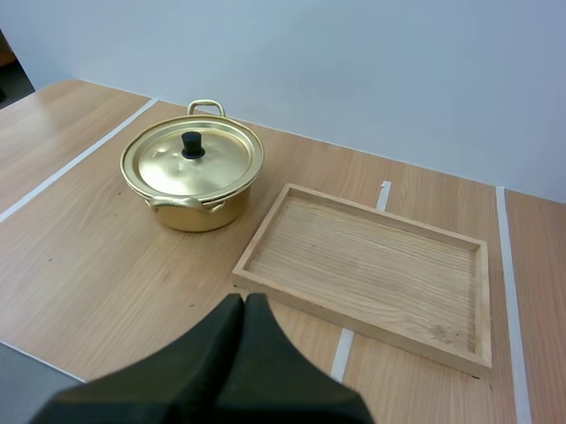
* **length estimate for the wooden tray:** 0.256m
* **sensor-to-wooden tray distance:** 0.379m
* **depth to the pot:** 0.380m
